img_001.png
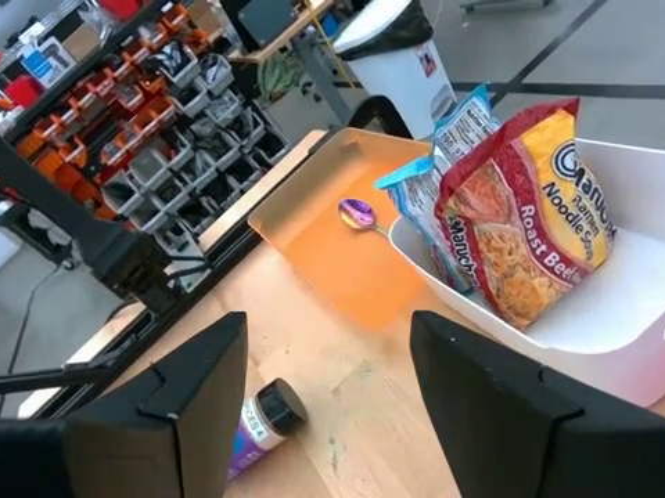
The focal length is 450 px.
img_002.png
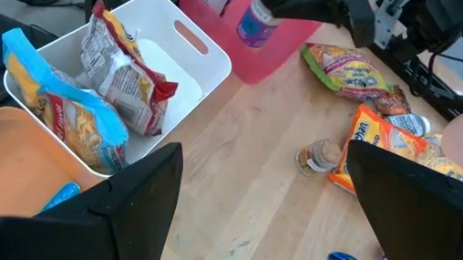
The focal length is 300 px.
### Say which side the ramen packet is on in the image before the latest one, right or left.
right

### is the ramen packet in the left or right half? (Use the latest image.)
left

